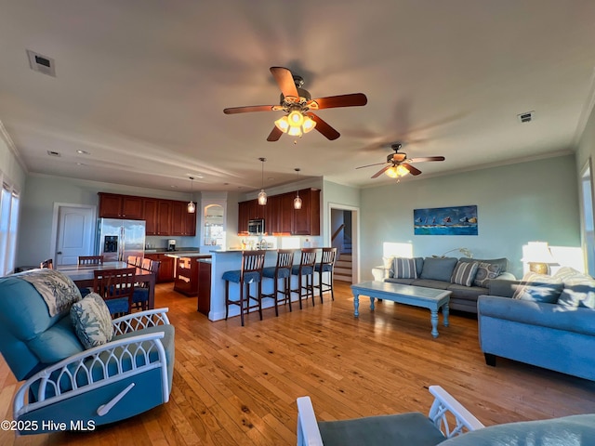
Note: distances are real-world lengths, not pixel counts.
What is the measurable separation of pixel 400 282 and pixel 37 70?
5.21 meters

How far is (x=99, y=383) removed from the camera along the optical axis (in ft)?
5.15

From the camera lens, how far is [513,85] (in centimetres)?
220

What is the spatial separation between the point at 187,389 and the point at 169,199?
20.4ft

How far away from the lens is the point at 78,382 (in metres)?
1.55

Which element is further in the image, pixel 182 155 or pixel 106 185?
pixel 106 185

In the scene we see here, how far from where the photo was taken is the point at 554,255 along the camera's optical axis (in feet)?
12.7

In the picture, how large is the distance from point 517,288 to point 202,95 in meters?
3.82

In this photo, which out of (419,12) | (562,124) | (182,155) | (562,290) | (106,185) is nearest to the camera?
(419,12)

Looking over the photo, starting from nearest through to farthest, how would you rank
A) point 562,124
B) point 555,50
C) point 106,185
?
1. point 555,50
2. point 562,124
3. point 106,185

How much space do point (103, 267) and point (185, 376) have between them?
224 cm

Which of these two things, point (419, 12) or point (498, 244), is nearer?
point (419, 12)

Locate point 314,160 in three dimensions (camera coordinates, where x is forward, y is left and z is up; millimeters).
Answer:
(4328, -300, 1094)

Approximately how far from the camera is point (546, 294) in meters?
2.31

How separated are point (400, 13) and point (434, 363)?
9.80 feet

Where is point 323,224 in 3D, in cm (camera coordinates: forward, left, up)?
(542, -58, -3)

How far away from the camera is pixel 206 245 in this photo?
7367mm

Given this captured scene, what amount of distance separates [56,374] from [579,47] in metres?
4.11

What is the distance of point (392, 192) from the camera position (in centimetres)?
587

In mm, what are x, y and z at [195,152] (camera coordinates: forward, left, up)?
(3943, 1618, 1115)

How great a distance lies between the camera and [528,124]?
294 centimetres

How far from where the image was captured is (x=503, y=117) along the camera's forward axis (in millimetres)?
2771

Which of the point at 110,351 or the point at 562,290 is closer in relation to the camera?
the point at 110,351
